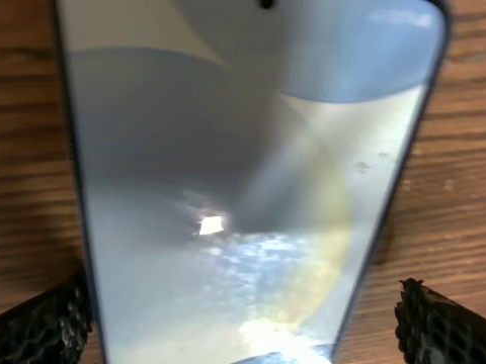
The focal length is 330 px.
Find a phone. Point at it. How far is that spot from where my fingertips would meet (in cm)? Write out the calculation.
Where the fingertips would meet: pixel (245, 299), depth ≈ 9.5 cm
Phone: pixel (246, 100), depth ≈ 7.0 cm
Ahead = object depth - fingertip depth = 7.0 - 9.5 = -2.5 cm
Right of the fingertips ≈ 0.0 cm
Down from the fingertips ≈ -5.1 cm
Straight-line distance = √(ahead² + right² + down²) = √((-2.5)² + 0.0² + (-5.1)²) = 5.7 cm
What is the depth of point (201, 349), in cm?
10.6
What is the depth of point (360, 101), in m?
0.074
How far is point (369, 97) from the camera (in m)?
0.074
